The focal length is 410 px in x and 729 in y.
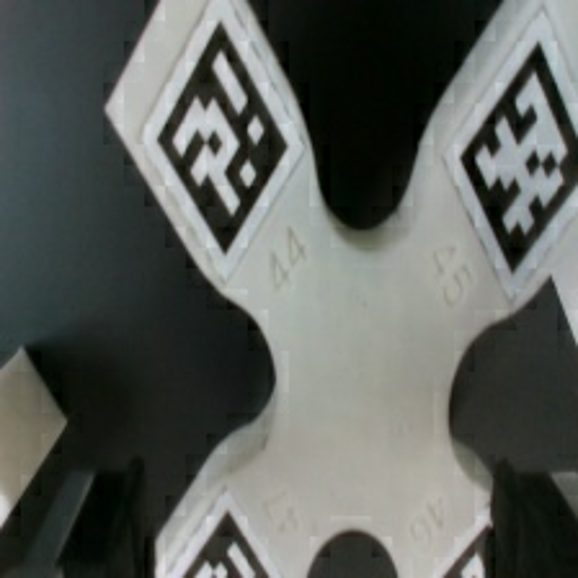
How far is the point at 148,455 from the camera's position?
141 mm

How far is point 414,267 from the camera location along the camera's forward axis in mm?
87

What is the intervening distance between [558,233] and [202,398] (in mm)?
104

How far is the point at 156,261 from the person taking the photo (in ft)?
0.424

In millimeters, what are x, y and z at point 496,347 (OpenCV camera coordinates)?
(66, 12, 133)

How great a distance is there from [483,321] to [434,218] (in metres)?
0.017

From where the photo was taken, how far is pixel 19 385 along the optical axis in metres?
0.129

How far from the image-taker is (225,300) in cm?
13.1

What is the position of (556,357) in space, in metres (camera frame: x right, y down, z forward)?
(0.086, 0.013, 0.134)

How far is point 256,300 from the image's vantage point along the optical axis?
0.089 m

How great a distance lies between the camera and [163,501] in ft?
0.473

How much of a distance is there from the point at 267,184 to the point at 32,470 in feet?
0.315

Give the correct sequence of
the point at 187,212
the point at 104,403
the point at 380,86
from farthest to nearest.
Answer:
the point at 104,403, the point at 380,86, the point at 187,212

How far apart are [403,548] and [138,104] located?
0.272 feet

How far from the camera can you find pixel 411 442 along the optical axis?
9.4 cm

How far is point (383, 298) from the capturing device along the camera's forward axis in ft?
0.291

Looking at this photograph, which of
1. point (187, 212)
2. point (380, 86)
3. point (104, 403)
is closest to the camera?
point (187, 212)

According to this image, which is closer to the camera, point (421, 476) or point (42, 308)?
point (421, 476)

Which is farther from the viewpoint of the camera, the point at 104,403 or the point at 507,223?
the point at 104,403

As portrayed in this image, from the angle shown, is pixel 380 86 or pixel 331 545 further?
pixel 331 545

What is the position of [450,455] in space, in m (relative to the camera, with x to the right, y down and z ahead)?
(0.036, 0.022, 0.095)
